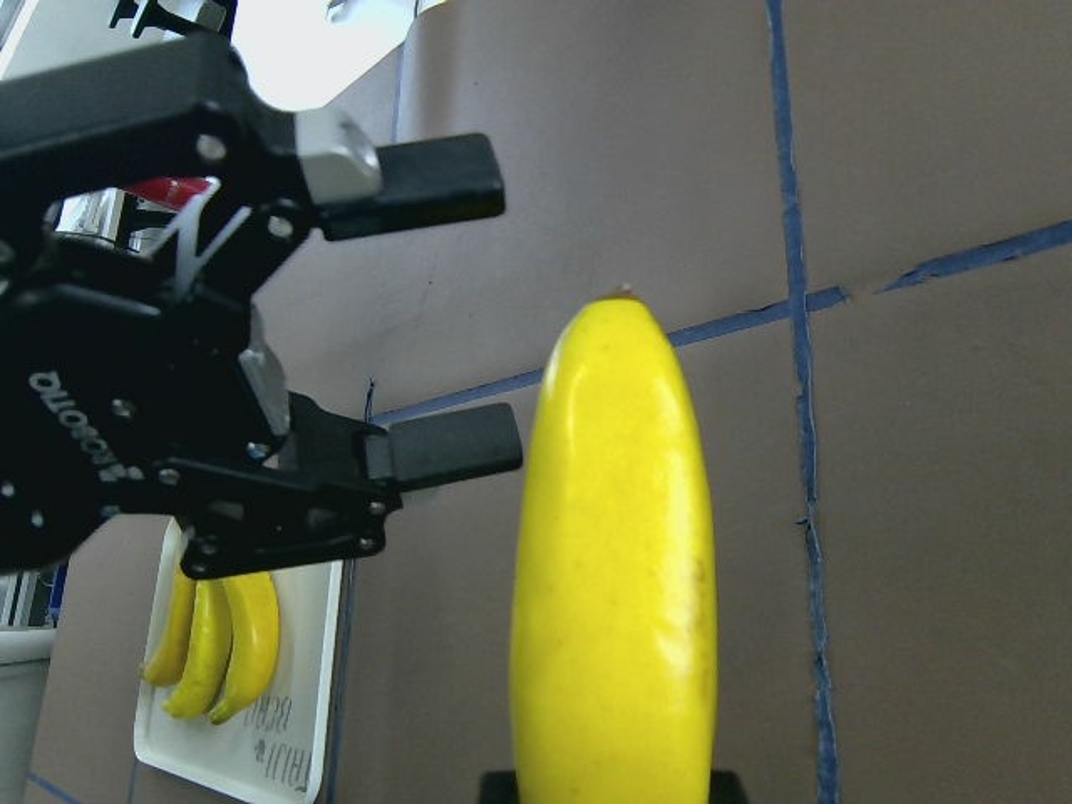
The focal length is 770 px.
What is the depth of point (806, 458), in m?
0.382
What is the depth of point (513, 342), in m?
0.559
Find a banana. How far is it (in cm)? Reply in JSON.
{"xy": [612, 628], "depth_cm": 11.8}
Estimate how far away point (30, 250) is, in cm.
16.6
